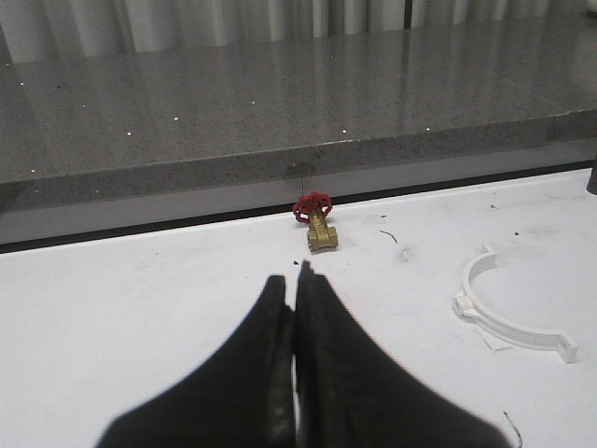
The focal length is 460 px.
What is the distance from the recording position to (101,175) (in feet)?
1.827

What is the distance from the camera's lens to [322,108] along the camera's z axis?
0.700 metres

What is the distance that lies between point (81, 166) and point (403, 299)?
41.3 centimetres

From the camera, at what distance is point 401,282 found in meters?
0.497

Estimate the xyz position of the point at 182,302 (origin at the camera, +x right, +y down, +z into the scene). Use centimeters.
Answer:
(-12.4, 10.6, 48.8)

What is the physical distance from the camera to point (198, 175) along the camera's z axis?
58.1 cm

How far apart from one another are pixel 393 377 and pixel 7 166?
0.633 m

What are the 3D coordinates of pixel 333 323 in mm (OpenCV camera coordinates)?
(7, 25, 95)

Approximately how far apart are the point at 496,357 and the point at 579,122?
15.83 inches

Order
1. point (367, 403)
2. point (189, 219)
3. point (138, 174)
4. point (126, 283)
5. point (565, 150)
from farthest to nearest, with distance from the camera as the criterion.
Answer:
1. point (565, 150)
2. point (189, 219)
3. point (138, 174)
4. point (126, 283)
5. point (367, 403)

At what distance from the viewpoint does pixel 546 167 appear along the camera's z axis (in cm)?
68.2

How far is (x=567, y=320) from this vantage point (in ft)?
1.436

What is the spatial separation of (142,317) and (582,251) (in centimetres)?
49.0

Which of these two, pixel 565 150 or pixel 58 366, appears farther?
pixel 565 150

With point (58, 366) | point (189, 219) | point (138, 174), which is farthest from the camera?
point (189, 219)

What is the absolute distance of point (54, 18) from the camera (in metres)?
1.023

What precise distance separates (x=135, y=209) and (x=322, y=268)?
255 mm

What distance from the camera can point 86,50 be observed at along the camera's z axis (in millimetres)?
1051

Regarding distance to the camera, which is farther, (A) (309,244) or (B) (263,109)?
(B) (263,109)

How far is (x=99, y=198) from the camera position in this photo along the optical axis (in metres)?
0.574

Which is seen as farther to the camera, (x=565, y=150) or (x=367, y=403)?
(x=565, y=150)

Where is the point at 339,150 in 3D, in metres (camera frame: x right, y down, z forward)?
(0.052, -0.069, 0.597)

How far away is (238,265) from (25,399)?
23.6cm
